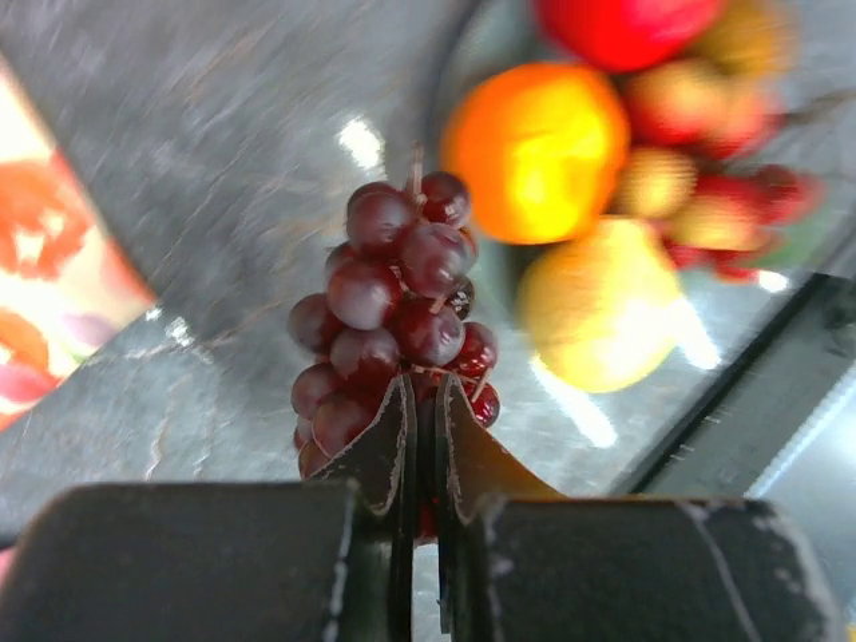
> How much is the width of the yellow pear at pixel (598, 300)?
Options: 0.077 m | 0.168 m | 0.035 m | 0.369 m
0.077 m
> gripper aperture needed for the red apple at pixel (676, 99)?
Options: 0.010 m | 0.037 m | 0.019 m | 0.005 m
0.037 m
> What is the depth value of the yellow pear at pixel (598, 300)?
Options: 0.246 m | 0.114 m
0.246 m
